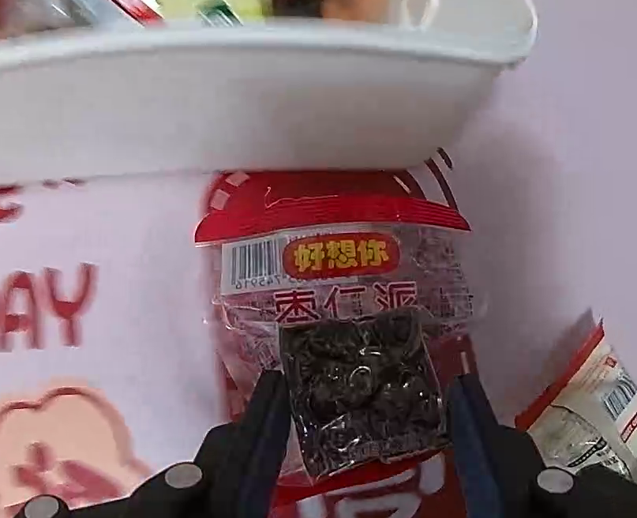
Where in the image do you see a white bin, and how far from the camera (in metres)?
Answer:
[177, 109], 0.134 metres
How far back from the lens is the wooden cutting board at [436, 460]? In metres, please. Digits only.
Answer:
no wooden cutting board in this image
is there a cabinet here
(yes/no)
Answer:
no
